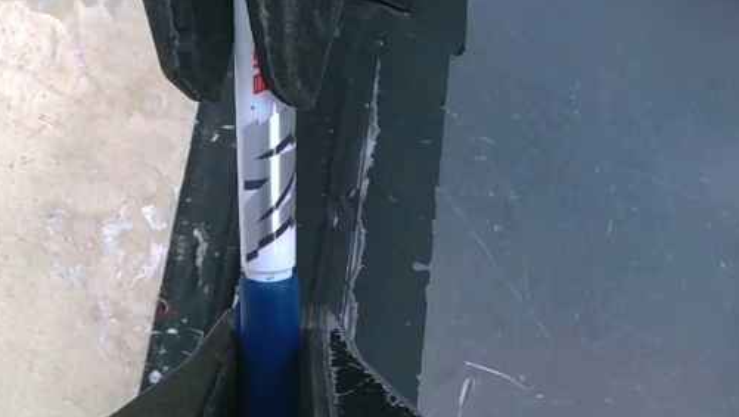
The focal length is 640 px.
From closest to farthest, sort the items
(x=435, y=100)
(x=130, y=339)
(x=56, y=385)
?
(x=56, y=385) → (x=130, y=339) → (x=435, y=100)

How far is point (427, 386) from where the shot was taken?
35.1 centimetres

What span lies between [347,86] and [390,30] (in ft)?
0.170

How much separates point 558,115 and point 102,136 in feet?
1.001

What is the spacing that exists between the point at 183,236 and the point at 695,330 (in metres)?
0.377

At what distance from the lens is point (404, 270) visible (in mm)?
361

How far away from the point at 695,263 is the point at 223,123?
14.61 inches

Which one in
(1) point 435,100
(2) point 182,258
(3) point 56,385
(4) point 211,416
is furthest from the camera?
(1) point 435,100

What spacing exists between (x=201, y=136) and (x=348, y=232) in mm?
94

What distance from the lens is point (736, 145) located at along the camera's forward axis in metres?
0.557

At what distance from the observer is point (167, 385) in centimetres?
9.2

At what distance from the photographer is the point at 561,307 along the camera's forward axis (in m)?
0.415

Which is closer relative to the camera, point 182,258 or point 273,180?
point 273,180

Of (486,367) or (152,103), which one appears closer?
(152,103)

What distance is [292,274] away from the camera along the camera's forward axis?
0.115 m

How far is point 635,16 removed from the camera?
525 mm

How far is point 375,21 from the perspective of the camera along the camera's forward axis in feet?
1.287

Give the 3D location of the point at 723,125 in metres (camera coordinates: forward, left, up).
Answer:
(0.554, -0.296, 0.069)

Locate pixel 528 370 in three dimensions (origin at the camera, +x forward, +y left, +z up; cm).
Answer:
(39.1, -9.6, -9.8)

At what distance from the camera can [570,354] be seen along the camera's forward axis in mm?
411

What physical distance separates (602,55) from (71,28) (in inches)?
14.83

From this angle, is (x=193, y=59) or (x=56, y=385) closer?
(x=193, y=59)

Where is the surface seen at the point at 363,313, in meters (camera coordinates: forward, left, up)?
(0.342, 0.004, -0.056)
